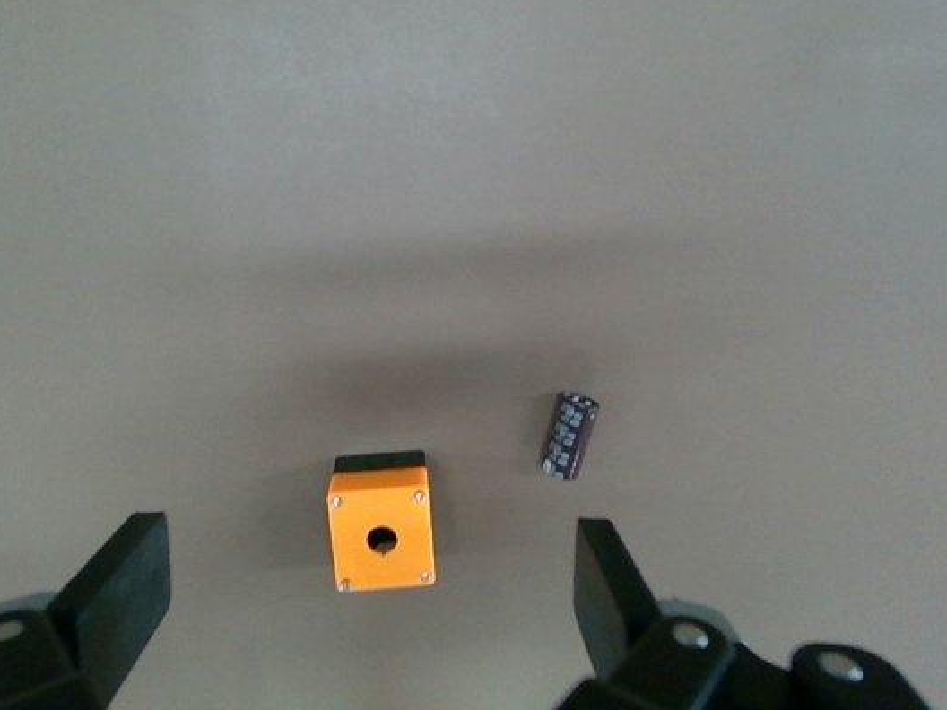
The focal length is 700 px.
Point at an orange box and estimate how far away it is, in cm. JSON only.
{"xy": [377, 493], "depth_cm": 49.2}
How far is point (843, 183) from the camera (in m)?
0.522
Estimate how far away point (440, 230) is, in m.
0.517
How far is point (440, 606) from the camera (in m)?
0.579
